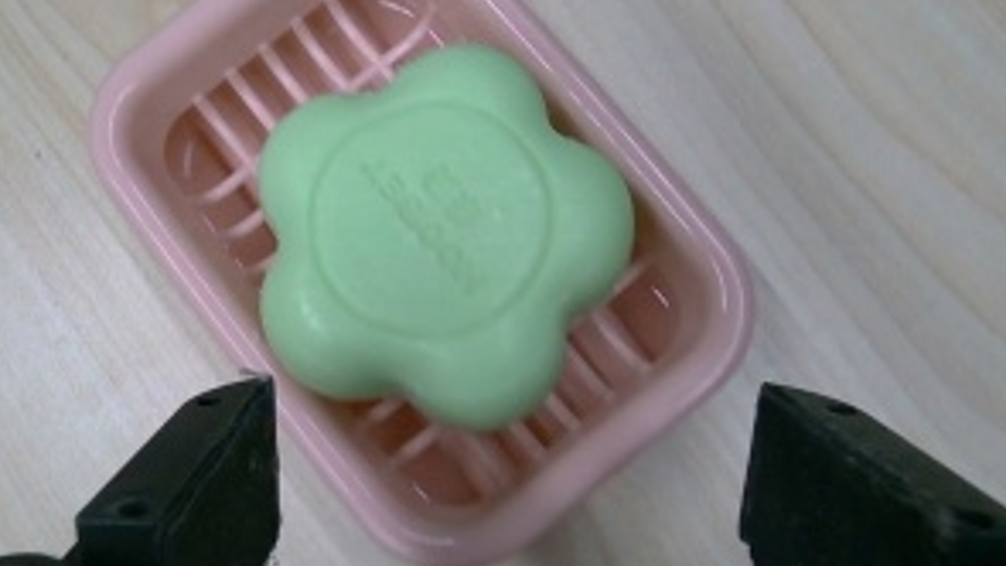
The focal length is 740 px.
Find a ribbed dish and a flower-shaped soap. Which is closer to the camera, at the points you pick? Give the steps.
Ribbed dish: pixel (141, 124), depth ≈ 14.7 cm
Flower-shaped soap: pixel (441, 233), depth ≈ 11.6 cm
Depths: 11.6 < 14.7
Closer: flower-shaped soap
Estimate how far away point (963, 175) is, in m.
0.16
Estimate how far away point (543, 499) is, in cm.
13.1
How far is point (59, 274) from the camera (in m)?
0.18
